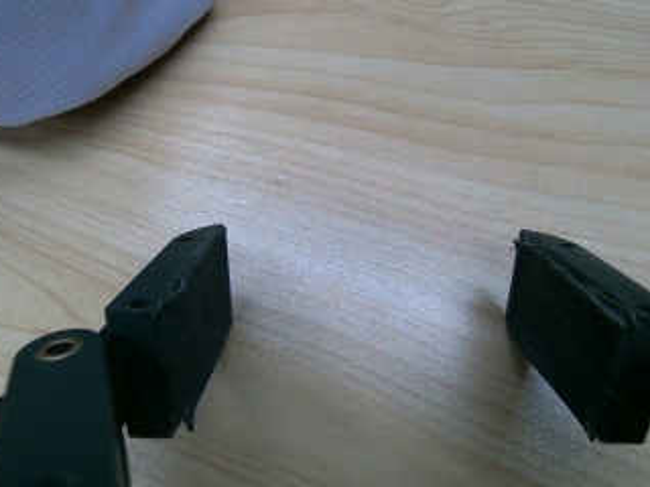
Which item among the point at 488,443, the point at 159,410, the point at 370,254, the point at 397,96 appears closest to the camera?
the point at 159,410

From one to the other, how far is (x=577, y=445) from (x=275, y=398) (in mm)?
64

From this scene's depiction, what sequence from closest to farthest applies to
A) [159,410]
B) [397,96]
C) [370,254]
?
1. [159,410]
2. [370,254]
3. [397,96]

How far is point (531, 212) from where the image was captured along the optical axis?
0.387 ft

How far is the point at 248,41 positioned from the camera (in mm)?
151

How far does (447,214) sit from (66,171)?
0.107m

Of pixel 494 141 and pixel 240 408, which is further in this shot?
pixel 494 141

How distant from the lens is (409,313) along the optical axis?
0.343ft

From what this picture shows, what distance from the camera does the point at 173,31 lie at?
137mm

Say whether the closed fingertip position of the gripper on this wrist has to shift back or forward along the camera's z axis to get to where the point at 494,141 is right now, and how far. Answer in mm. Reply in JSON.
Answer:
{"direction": "forward", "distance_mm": 18}

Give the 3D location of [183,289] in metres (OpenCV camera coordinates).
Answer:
(-0.022, 0.007, 0.070)

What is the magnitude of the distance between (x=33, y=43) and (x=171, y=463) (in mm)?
101

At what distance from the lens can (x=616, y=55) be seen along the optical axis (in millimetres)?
148

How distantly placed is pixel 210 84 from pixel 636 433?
5.48 inches

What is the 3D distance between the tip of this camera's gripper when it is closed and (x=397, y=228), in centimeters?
1.5

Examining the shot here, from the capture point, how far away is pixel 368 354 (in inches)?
3.94

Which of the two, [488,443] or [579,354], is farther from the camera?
[488,443]

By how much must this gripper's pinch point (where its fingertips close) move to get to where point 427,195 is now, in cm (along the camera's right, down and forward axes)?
(1.7, -2.2, 0.8)

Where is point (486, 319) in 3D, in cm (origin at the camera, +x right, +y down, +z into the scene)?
(3.8, 1.8, 10.4)

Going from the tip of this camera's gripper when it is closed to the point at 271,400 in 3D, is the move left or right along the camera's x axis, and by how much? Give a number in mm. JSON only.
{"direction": "left", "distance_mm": 23}

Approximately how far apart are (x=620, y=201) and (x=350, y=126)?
0.079 meters

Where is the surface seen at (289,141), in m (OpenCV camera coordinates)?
(-0.010, -0.030, 0.130)

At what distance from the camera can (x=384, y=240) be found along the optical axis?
114 mm

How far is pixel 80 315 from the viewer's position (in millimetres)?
105

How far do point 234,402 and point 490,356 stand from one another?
58 mm

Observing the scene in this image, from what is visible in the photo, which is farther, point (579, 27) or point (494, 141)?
point (579, 27)

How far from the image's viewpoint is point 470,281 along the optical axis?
108 mm
